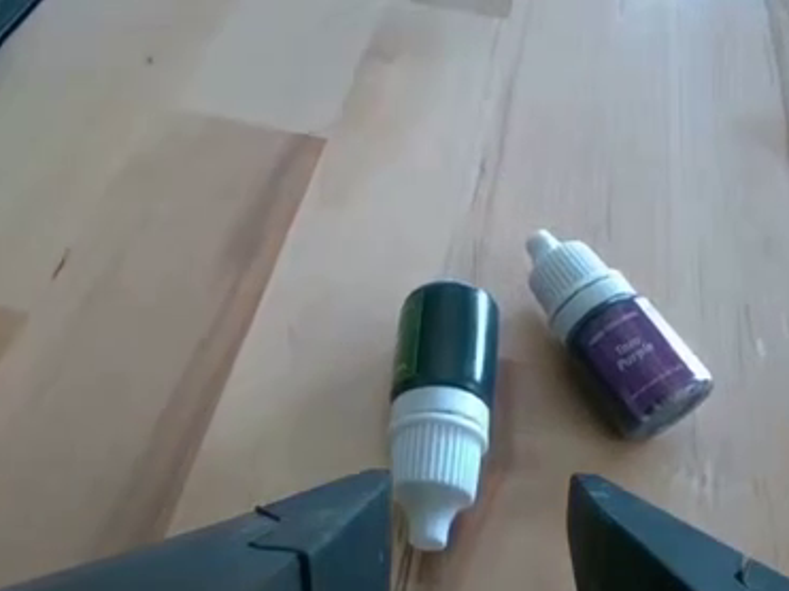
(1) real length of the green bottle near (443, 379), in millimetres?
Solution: Roughly 51 mm at its longest.
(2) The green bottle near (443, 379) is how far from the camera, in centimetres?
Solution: That's 12.3 cm.
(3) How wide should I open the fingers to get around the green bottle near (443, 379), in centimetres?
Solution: About 1.7 cm, judging by the image.
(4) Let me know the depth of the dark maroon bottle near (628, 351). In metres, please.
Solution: 0.130 m.
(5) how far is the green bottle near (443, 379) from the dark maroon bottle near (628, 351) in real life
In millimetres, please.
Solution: Around 36 mm.
